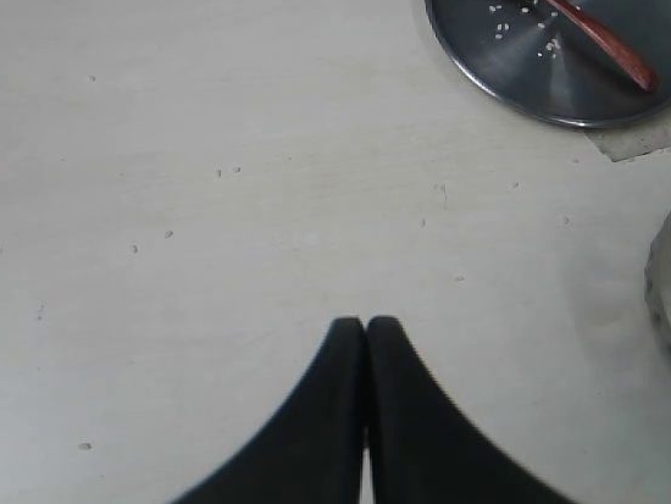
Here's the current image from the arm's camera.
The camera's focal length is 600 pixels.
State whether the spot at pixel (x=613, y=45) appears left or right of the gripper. right
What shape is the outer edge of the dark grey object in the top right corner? Its outer edge is round.
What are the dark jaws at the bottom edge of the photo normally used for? They are normally used for gripping and picking up objects.
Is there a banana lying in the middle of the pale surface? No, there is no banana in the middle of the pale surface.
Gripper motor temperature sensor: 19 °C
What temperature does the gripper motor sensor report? The gripper motor sensor reports 19 °C.
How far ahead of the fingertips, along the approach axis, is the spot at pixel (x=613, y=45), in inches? about 12.9 inches
